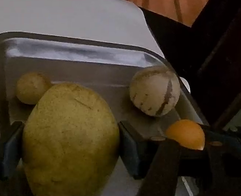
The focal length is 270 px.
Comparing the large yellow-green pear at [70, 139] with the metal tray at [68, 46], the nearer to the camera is the large yellow-green pear.
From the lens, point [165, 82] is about 23 cm away.
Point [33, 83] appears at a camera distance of 19 cm.
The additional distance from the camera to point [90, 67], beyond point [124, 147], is 14 cm.
